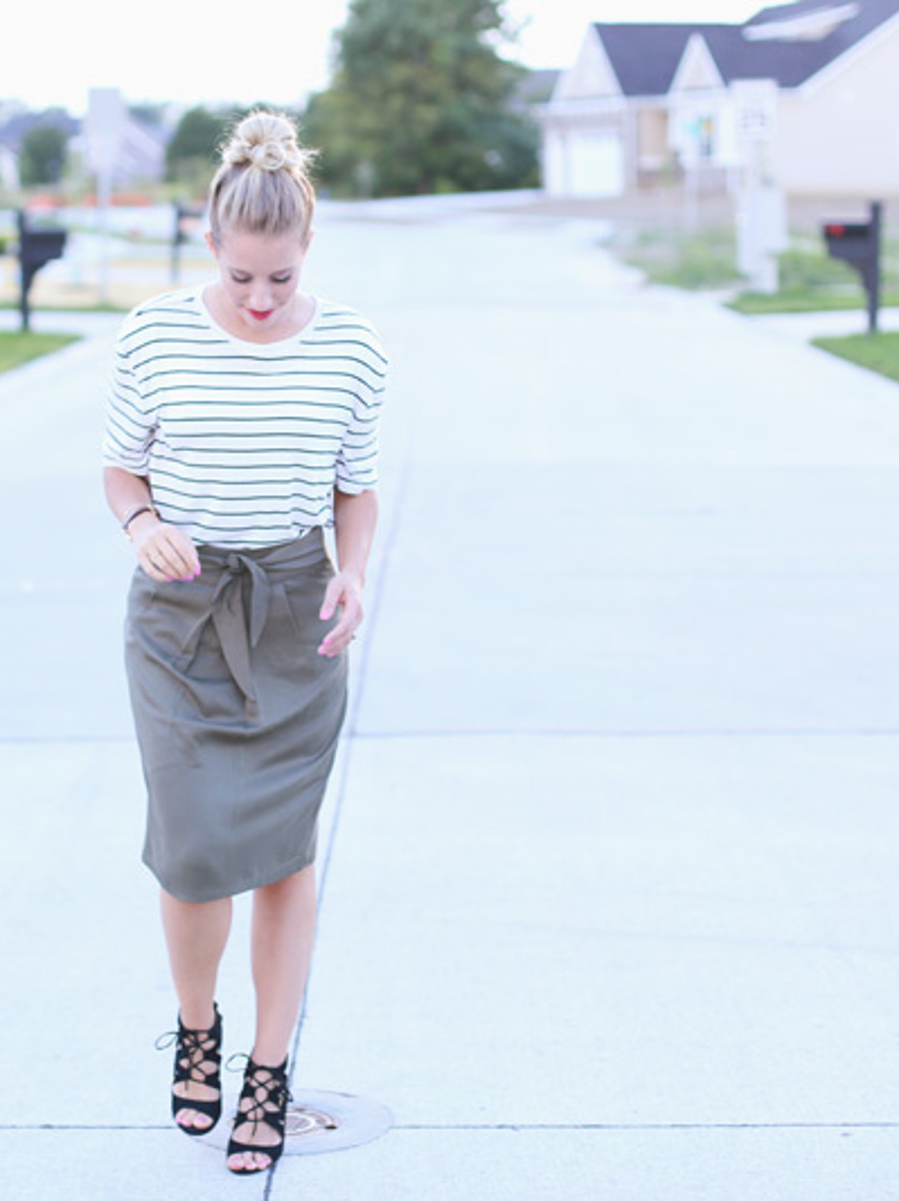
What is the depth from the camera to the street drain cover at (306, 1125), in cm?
405.9
